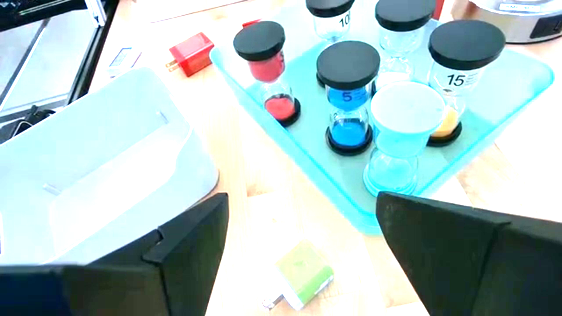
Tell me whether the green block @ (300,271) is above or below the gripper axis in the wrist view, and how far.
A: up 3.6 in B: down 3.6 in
B: down 3.6 in

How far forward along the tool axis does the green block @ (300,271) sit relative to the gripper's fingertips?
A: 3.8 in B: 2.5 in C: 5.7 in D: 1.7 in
B: 2.5 in

